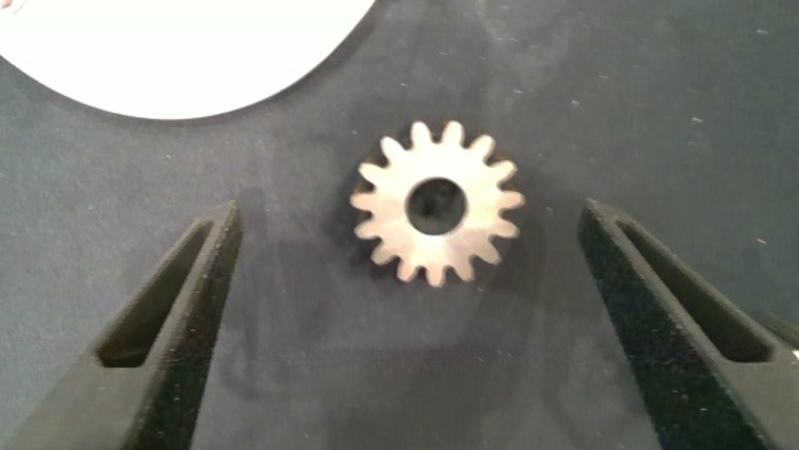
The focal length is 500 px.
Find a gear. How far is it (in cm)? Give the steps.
Position in the image: (435, 174)
Endpoints: (352, 204), (522, 204)
Apparent size = 522 - 352 = 170 px
Real size ~ 4.6 cm
Depth = focal length * real size / apparent size = 500 * 4.6 / 170 = 13.5 cm
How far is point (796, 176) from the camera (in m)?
0.138
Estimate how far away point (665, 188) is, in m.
0.142
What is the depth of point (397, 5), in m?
0.131
